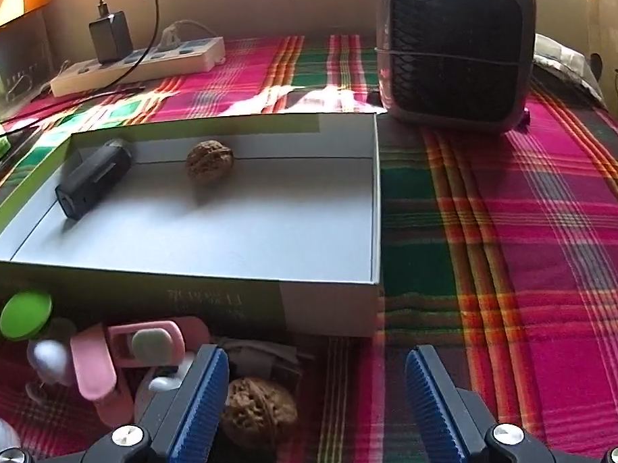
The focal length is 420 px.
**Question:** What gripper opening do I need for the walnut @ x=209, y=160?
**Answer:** Maybe 3.1 centimeters.

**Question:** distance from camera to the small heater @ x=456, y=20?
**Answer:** Roughly 23.9 centimeters from the viewpoint.

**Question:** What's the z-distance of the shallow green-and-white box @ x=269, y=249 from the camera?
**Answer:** The camera is 22.0 centimeters from the shallow green-and-white box @ x=269, y=249.

